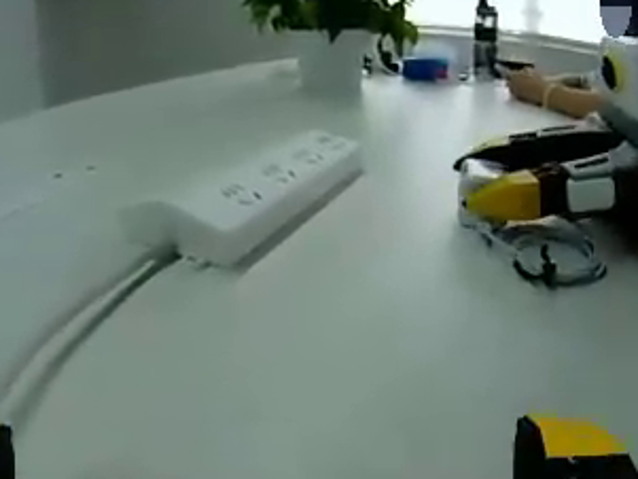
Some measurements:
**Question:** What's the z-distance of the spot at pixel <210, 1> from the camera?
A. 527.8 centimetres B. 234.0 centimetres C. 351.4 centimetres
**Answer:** B

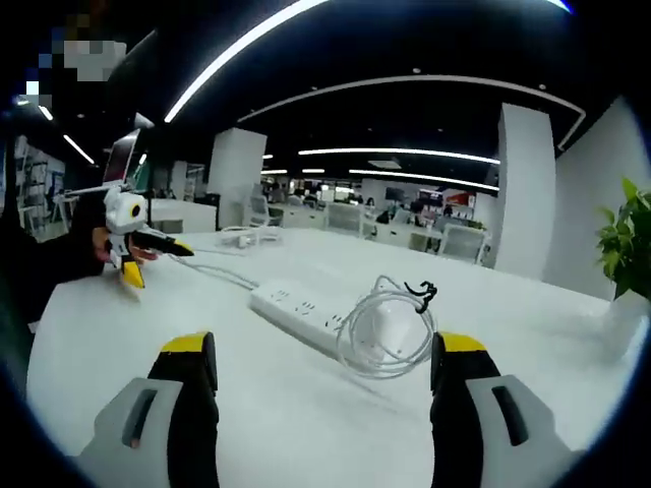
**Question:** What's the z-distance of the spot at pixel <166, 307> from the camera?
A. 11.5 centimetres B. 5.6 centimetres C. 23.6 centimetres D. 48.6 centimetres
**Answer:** C

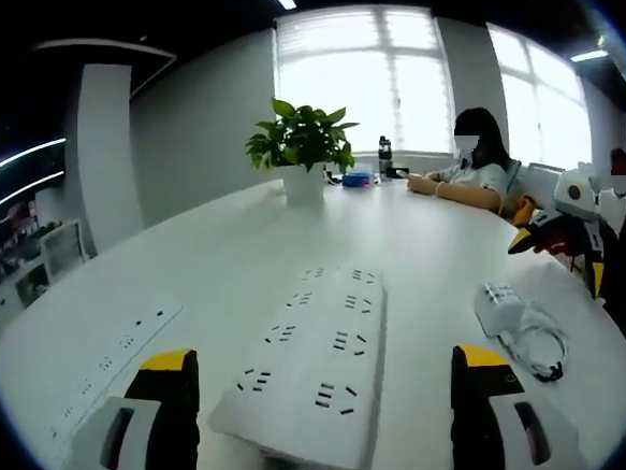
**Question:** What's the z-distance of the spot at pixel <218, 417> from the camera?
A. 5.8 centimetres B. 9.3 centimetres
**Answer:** B

